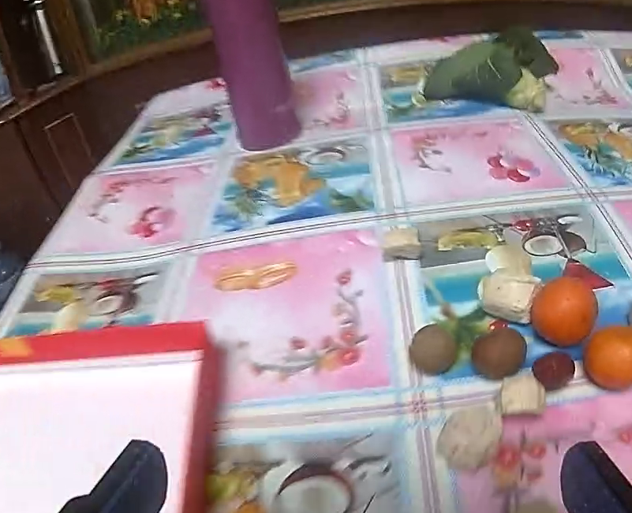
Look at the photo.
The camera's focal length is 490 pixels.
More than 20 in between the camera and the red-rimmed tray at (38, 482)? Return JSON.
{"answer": false}
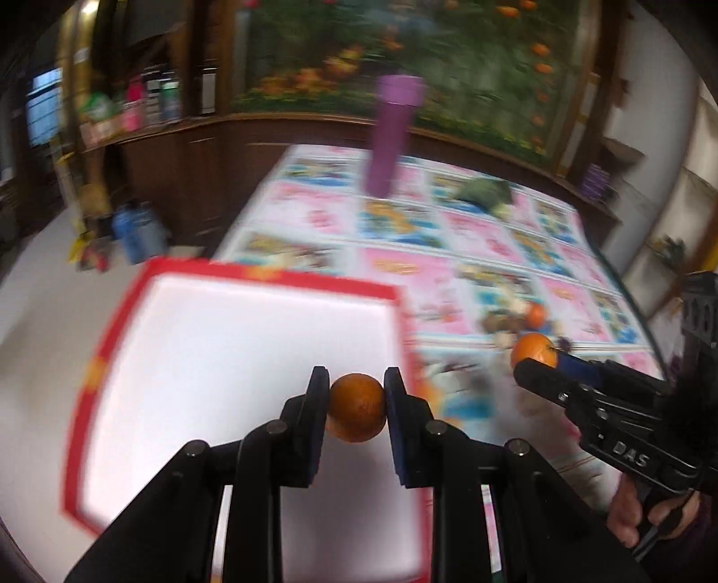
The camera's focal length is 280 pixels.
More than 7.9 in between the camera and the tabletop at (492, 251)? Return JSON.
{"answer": true}
